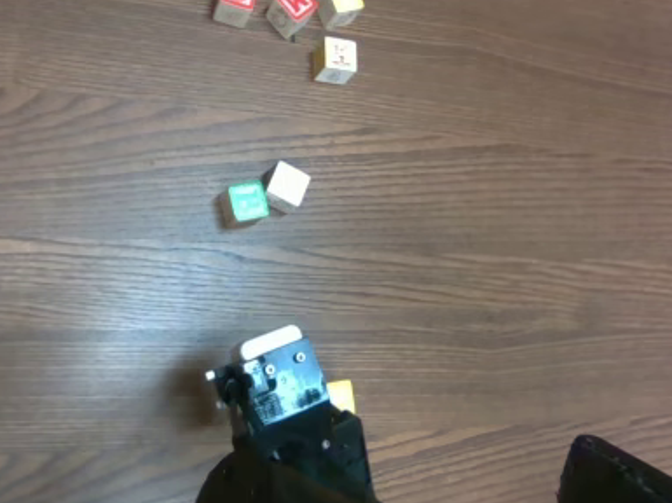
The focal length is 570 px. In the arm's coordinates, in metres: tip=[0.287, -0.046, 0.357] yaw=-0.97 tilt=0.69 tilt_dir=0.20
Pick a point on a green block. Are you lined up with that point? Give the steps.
Green block: pixel (246, 201)
Spot straight below the gripper: (108, 381)
Gap right in the picture ≈ 0.099 m
Gap up in the picture ≈ 0.145 m
Picture right, in the arm's axes = (cos(yaw), sin(yaw)) = (cos(-0.97), sin(-0.97)) = (0.565, -0.825)
Picture up, in the arm's axes = (-sin(yaw), cos(yaw)) = (0.825, 0.565)
Move = gap right × picture right + gap up × picture up = 0.099 × (0.565, -0.825) + 0.145 × (0.825, 0.565) = (0.176, 0.000) m
New position = tip + move = (0.287, -0.046) + (0.176, 0.000) = (0.463, -0.046) m
Distance to move = √(0.176² + 0.000²) = 0.176 m
Lined up (within 0.02 m)? 0.176 ≥ 0.02, so no
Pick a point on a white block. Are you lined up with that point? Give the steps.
White block: pixel (285, 182)
Spot straight below the gripper: (108, 381)
Gap right in the picture ≈ 0.132 m
Gap up in the picture ≈ 0.165 m
Picture right, in the arm's axes = (cos(yaw), sin(yaw)) = (cos(-0.97), sin(-0.97)) = (0.565, -0.825)
Picture up, in the arm's axes = (-sin(yaw), cos(yaw)) = (0.825, 0.565)
Move = gap right × picture right + gap up × picture up = 0.132 × (0.565, -0.825) + 0.165 × (0.825, 0.565) = (0.211, -0.016) m
New position = tip + move = (0.287, -0.046) + (0.211, -0.016) = (0.498, -0.062) m
Distance to move = √(0.211² + (-0.016)²) = 0.212 m
Lined up (within 0.02 m)? 0.212 ≥ 0.02, so no
